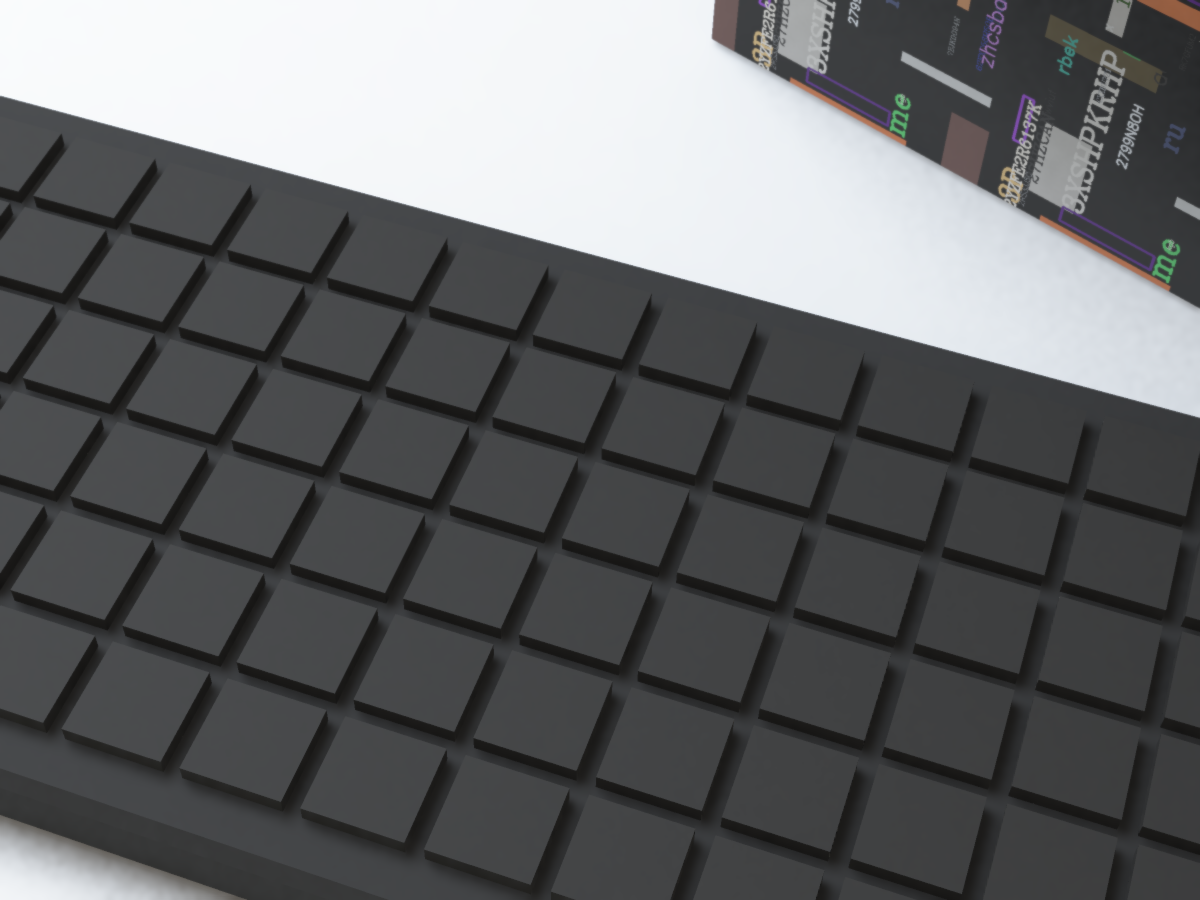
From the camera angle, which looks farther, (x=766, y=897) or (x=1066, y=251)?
(x=1066, y=251)

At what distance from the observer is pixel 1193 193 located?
0.357 m

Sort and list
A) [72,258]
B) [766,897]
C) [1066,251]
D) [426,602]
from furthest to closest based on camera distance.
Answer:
[1066,251] > [72,258] > [426,602] > [766,897]

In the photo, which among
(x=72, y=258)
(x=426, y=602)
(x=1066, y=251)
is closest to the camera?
(x=426, y=602)

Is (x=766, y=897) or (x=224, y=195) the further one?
(x=224, y=195)

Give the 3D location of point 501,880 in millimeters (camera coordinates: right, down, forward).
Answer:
(-14, 60, 285)

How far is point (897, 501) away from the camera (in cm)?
32.5

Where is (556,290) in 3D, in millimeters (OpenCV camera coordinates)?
(-8, -28, 351)

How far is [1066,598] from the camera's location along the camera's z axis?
314mm

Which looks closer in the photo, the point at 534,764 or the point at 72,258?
the point at 534,764

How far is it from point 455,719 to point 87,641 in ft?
0.188

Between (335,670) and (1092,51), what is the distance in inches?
6.63

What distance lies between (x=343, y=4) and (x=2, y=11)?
0.070 m

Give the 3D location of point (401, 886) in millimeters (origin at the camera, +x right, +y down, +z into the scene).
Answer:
(-28, 61, 286)

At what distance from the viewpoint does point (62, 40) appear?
16.27 inches

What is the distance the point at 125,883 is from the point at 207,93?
171mm

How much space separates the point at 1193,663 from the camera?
0.307 m

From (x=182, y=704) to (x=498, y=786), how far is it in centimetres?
4.9

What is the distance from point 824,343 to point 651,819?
95mm

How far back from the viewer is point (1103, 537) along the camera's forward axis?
0.321 m

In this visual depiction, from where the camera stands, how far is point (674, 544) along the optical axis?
322mm

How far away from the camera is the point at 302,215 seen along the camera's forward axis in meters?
0.361

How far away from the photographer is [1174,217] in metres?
0.363
